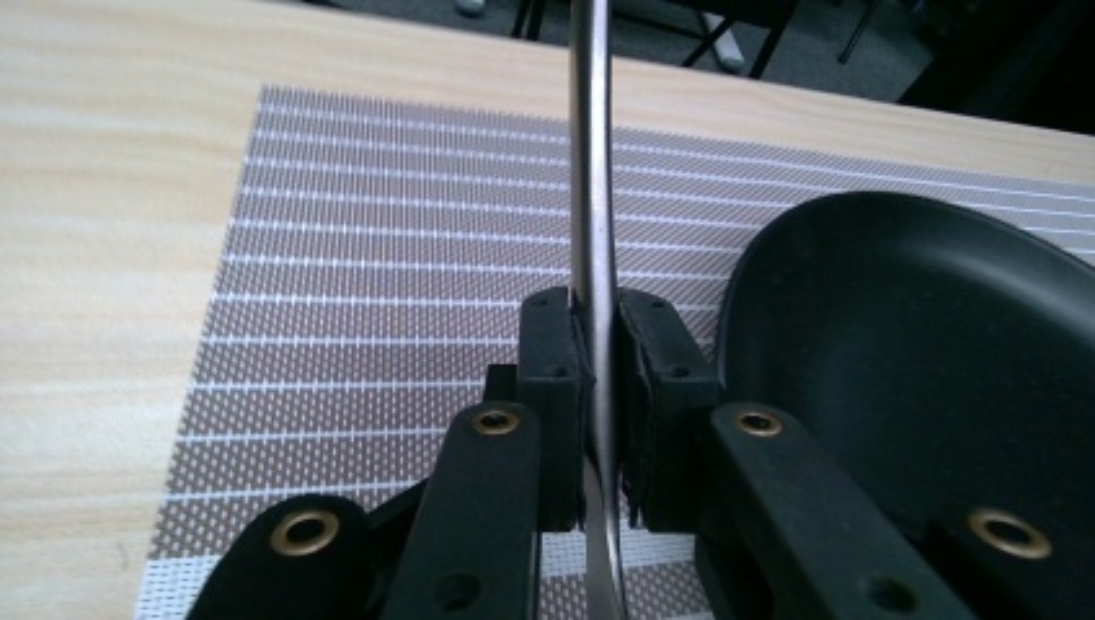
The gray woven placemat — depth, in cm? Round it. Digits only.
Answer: 16
